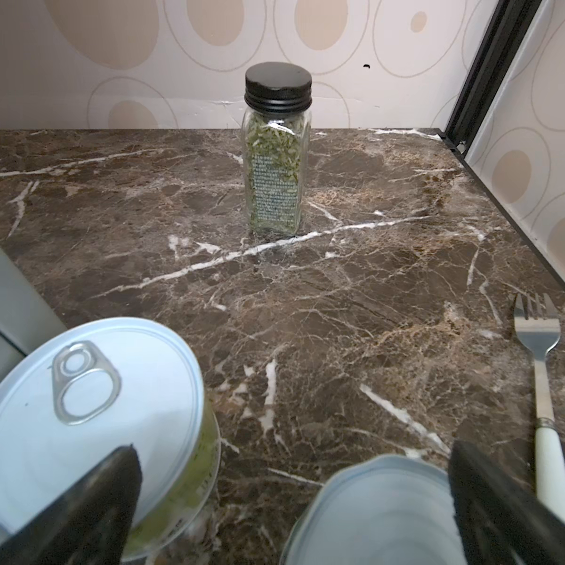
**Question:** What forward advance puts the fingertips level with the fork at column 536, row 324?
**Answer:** 11.0 cm

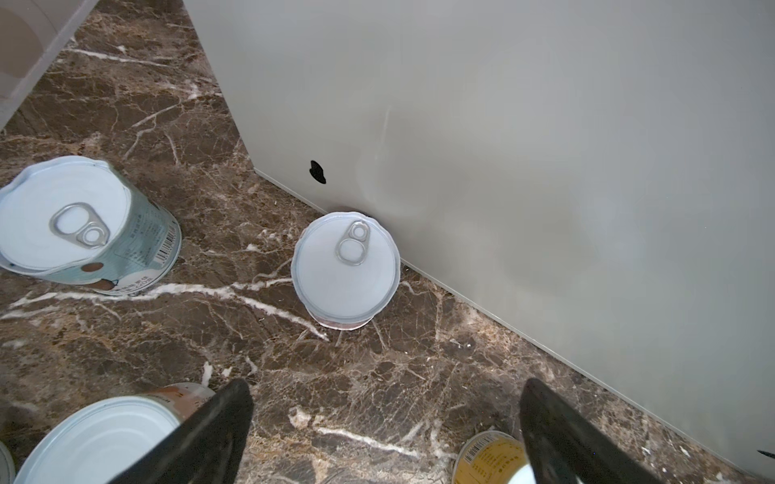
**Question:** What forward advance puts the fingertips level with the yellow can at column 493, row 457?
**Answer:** 4.2 cm

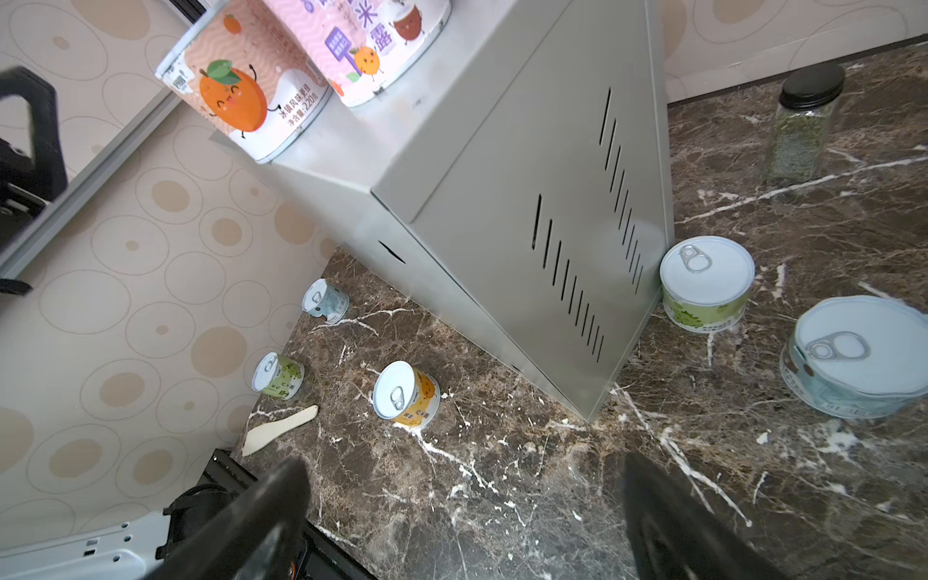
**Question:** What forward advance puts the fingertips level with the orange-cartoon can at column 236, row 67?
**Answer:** 14.5 cm

